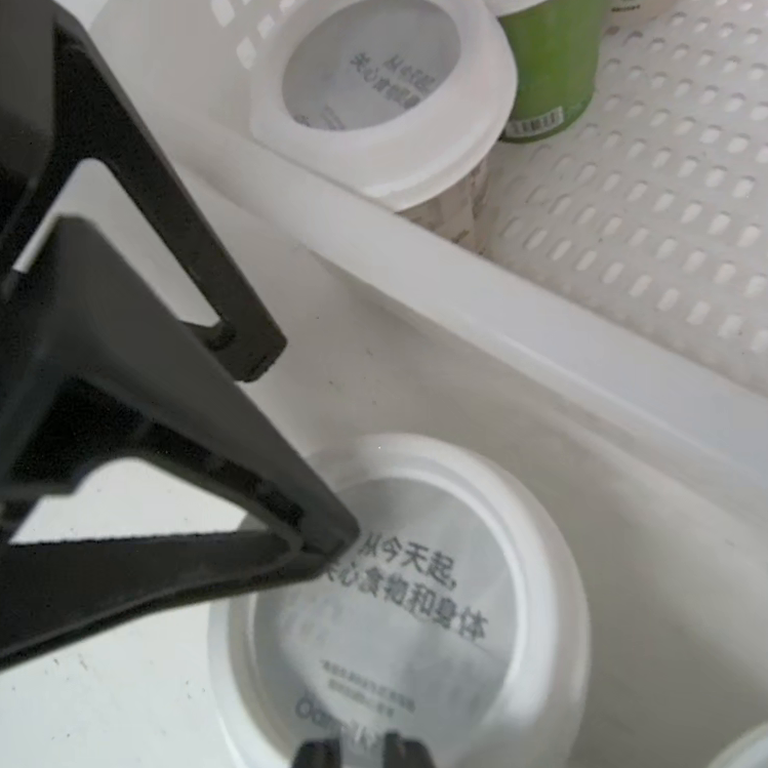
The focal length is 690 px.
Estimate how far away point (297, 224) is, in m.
0.138
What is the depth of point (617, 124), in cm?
25.9
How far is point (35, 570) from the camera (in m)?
0.103
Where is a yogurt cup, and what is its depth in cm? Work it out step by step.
Location: (384, 74)
Edges: (282, 23), (499, 133)
Span in the image = √((499 − 282)² + (133 − 23)²) = 243 px
Physical span ≈ 7.1 cm
Distance = focal length × physical span ÷ span in the image = 690 × 7.1 ÷ 243 = 20.2 cm
